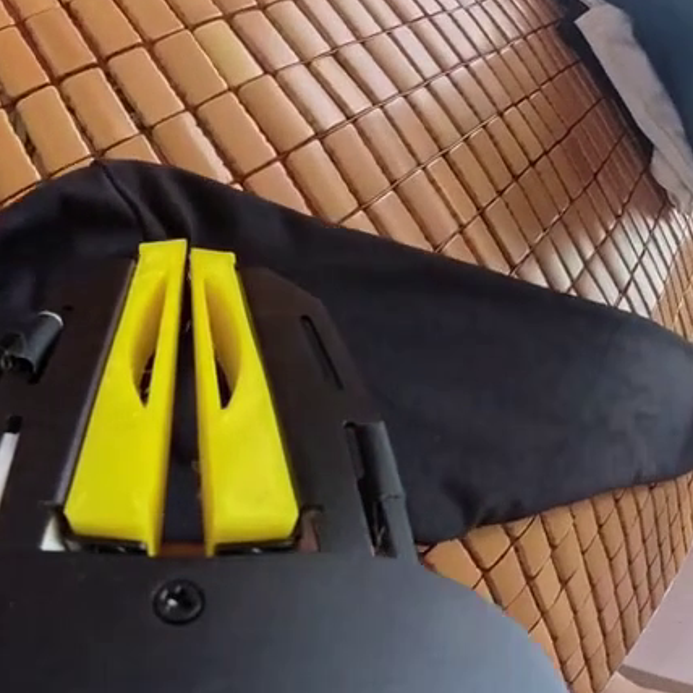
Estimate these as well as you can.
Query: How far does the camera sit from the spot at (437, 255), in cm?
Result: Looks like 23 cm.
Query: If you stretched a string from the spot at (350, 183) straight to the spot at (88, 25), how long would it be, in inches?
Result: Looks like 6 in.
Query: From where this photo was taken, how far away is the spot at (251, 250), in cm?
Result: Estimated at 18 cm.
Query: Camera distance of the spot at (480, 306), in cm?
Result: Looks like 24 cm.
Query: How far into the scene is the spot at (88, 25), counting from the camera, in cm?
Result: About 15 cm.
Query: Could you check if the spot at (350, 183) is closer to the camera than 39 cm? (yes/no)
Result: yes
